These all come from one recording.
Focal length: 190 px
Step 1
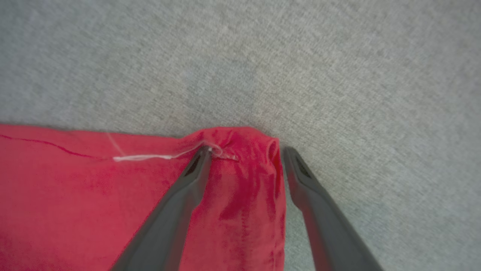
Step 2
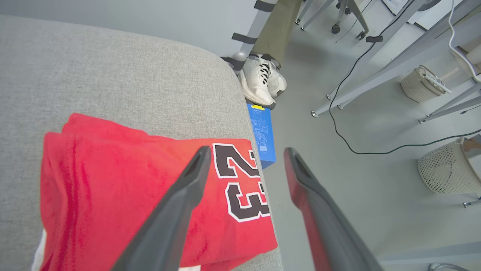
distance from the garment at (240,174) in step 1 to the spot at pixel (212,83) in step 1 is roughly 2 inches
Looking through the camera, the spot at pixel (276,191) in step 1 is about 4 inches away.
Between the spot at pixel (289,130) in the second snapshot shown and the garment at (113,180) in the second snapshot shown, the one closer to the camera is the garment at (113,180) in the second snapshot shown.
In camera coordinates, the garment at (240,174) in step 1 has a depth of 4 inches.
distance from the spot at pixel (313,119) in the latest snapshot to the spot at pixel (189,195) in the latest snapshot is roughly 47 inches
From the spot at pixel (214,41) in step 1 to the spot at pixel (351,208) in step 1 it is 5 inches.
